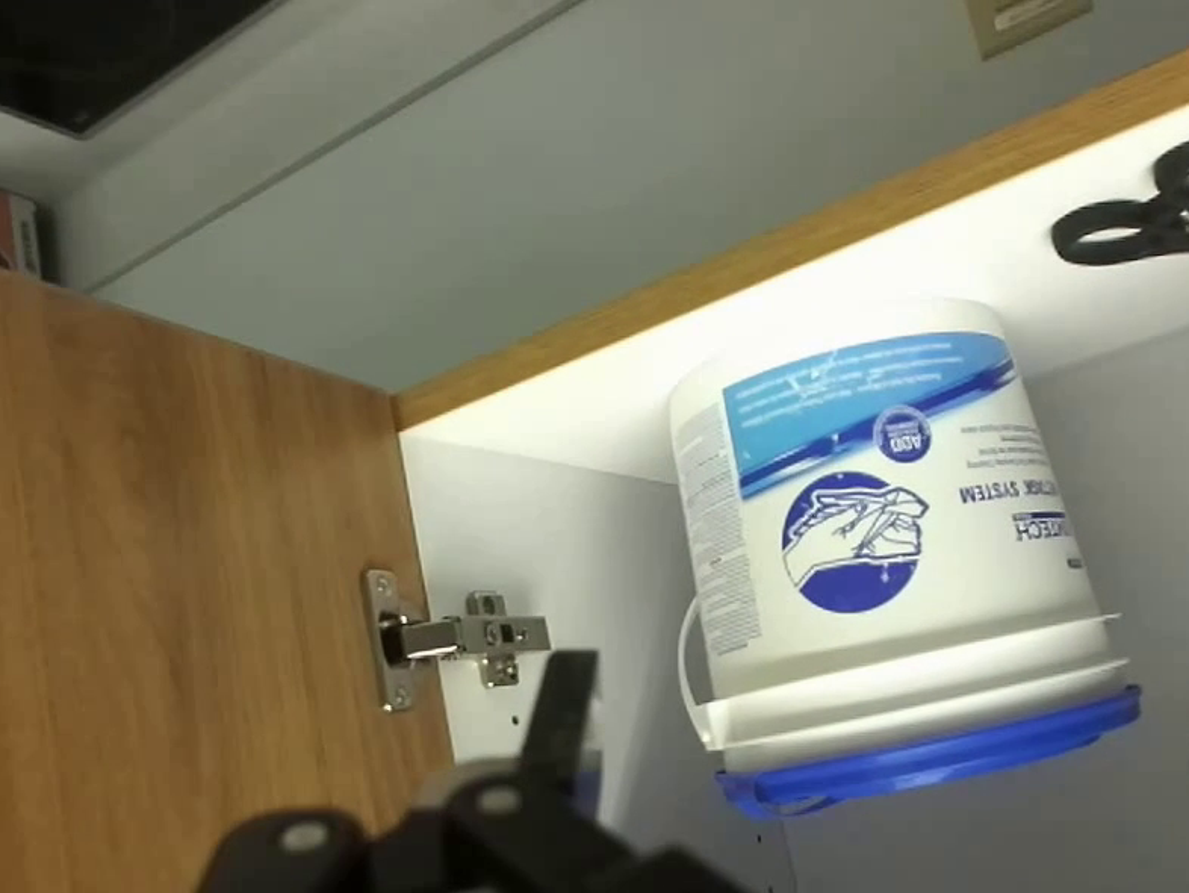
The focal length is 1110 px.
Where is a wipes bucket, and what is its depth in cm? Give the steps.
Location: (896, 612)
Edges: (790, 334), (938, 780)
Span in pixels = √((938 − 790)² + (780 − 334)²) = 470 px
Real span ≈ 18.7 cm
Depth = focal length × real span / span in pixels = 1110 × 18.7 / 470 = 44.2 cm
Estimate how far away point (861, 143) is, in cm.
75.9
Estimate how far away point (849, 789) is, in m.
0.421
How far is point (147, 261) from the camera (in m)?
1.126
